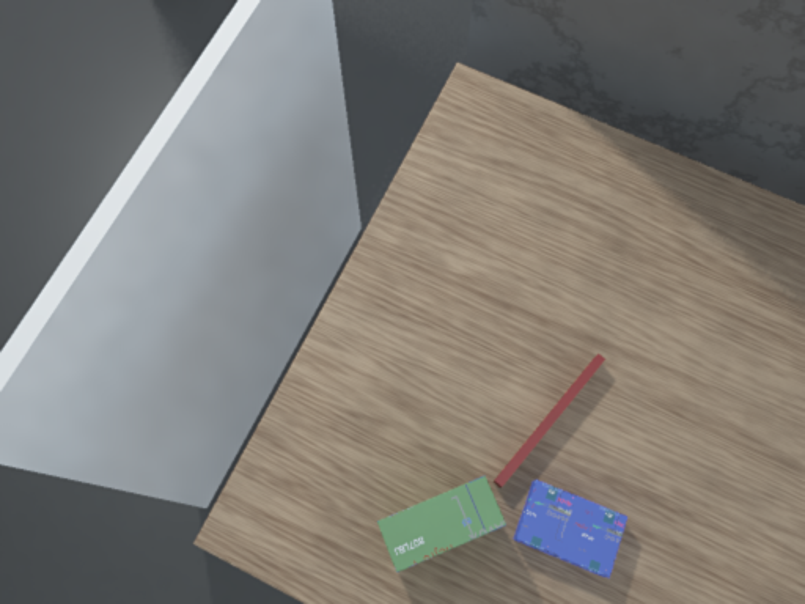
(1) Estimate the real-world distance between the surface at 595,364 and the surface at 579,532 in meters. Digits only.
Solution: 0.172
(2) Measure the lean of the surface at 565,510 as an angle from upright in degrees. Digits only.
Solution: 90
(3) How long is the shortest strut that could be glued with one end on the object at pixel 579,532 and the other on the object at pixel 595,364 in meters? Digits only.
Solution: 0.021
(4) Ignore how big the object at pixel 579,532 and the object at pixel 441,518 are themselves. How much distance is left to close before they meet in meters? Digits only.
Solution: 0.019
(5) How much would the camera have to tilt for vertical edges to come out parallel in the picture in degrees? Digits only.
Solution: 72
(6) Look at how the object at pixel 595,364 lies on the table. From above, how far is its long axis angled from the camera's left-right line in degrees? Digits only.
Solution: 49
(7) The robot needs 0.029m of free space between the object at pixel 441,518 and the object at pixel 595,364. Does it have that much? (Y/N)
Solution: N
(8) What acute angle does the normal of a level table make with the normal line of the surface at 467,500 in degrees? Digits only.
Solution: 0
